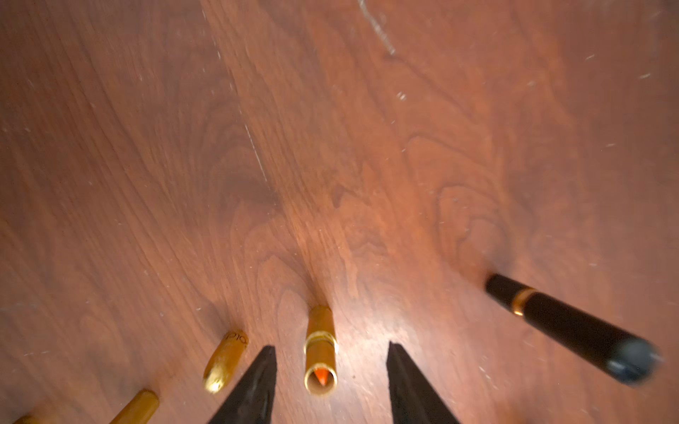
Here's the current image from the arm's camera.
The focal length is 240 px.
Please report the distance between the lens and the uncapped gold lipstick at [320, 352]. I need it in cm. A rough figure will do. 13
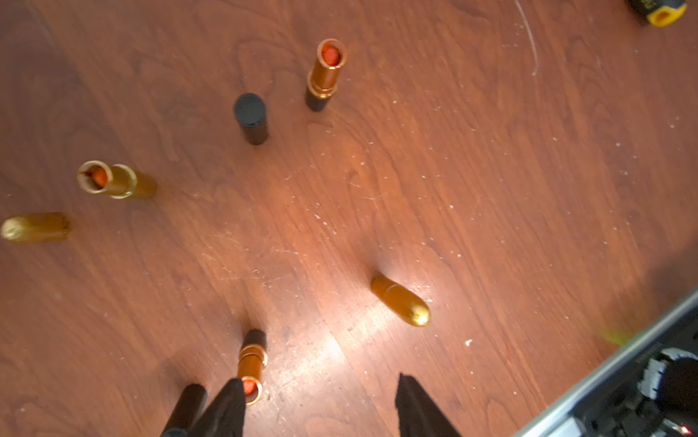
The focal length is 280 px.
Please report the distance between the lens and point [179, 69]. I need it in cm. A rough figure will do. 21
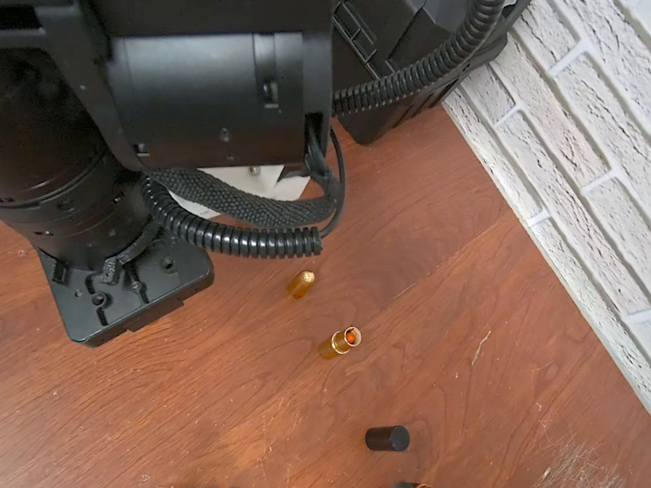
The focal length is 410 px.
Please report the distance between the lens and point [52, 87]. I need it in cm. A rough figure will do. 11
